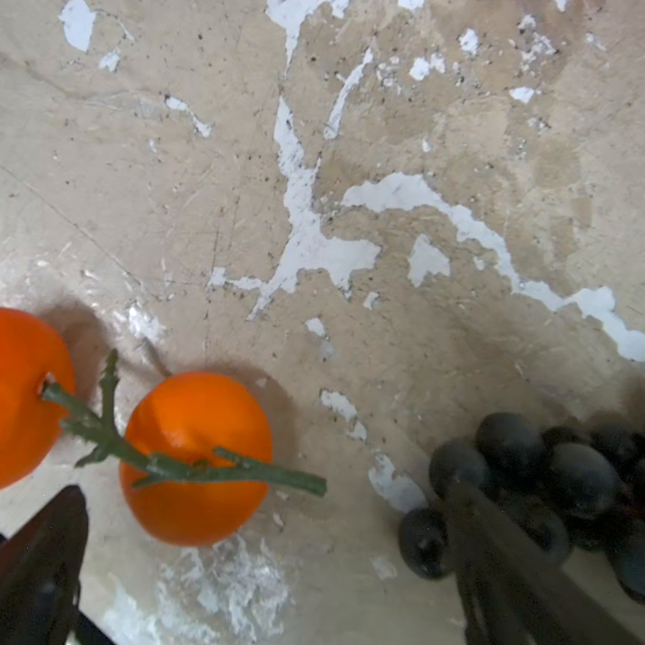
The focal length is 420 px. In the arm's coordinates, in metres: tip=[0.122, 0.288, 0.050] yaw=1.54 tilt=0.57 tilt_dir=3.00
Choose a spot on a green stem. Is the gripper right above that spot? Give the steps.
Green stem: at (159, 469)
Where the gripper would land: (254, 482)
Offset right in the image ≈ -0.023 m
Offset up in the image ≈ 0.007 m
Image right, in the arm's axes = (cos(yaw), sin(yaw)) = (cos(1.54), sin(1.54)) = (0.031, 1.000)
Image up, in the arm's axes = (-sin(yaw), cos(yaw)) = (-1.000, 0.031)
Move = offset right × image right + offset up × image up = -0.023 × (0.031, 1.000) + 0.007 × (-1.000, 0.031) = (-0.008, -0.023) m
New position = tip + move = (0.122, 0.288) + (-0.008, -0.023) = (0.114, 0.265) m
Length of the move = √((-0.008)² + (-0.023)²) = 0.024 m
Lined up (within 0.02 m)? 0.024 ≥ 0.02, so no
